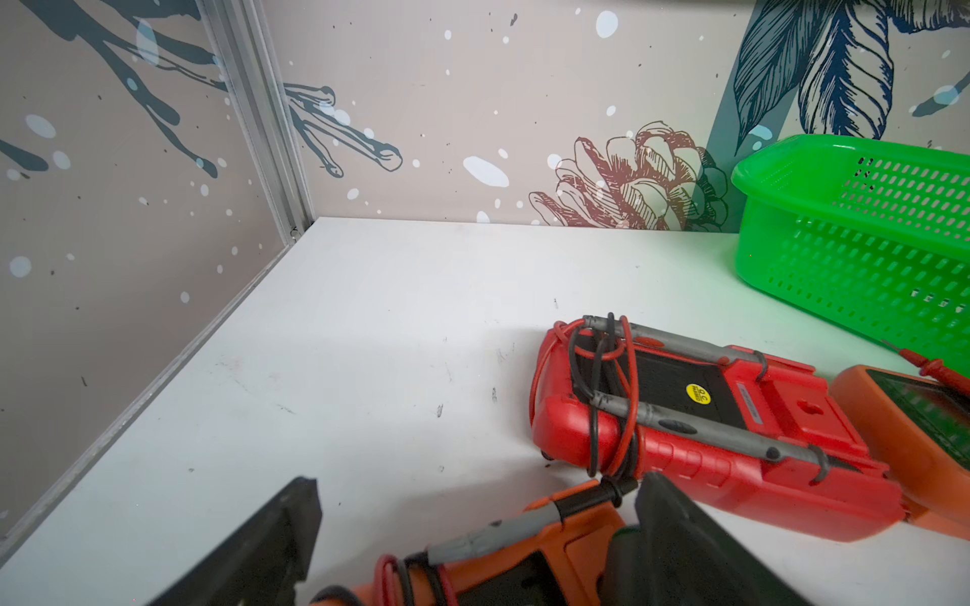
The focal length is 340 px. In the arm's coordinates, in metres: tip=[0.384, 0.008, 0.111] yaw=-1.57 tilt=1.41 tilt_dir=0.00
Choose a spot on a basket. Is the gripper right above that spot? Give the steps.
Basket: at (854, 243)
Where the gripper would land: (477, 571)
Offset right in the picture ≈ 0.286 m
Offset up in the picture ≈ 0.182 m
Picture right, in the arm's axes = (cos(yaw), sin(yaw)) = (cos(-1.57), sin(-1.57)) = (0.001, -1.000)
Picture up, in the arm's axes = (-sin(yaw), cos(yaw)) = (1.000, 0.001)
Move = offset right × picture right + offset up × picture up = 0.286 × (0.001, -1.000) + 0.182 × (1.000, 0.001) = (0.182, -0.286) m
Goal = tip + move = (0.384, 0.008) + (0.182, -0.286) = (0.566, -0.278) m
Length of the move = √(0.182² + (-0.286)²) = 0.339 m
Lined up (within 0.02 m)? 0.339 ≥ 0.02, so no
